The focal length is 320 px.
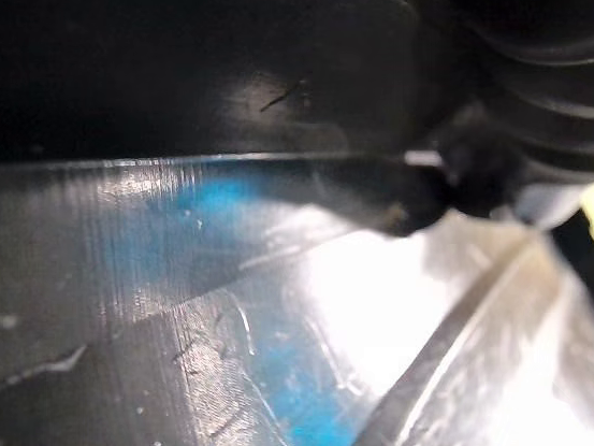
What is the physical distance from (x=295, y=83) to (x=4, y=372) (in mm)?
69

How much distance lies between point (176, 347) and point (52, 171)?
3.8cm

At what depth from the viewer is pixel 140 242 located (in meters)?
0.065

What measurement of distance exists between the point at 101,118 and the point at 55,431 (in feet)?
0.171

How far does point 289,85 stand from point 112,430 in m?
0.071

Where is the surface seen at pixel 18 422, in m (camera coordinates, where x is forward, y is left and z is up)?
(0.051, 0.042, -0.030)

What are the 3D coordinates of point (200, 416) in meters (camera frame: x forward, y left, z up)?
(0.064, 0.019, -0.038)

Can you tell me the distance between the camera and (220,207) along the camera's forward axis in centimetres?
7.5

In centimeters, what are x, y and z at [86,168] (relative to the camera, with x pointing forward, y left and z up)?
(6.2, 3.8, 1.0)

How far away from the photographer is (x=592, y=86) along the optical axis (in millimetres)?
55

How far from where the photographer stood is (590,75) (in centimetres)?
5.4

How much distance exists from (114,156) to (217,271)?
30mm

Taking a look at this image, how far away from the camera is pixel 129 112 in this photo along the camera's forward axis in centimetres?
6.2

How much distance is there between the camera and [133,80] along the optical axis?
0.194ft

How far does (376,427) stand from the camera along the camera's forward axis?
8.3 cm

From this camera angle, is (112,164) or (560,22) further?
(112,164)

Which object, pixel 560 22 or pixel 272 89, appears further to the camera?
pixel 272 89

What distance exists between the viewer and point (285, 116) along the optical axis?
0.246ft

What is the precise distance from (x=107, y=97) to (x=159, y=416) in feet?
0.188

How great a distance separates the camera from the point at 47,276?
5.6cm
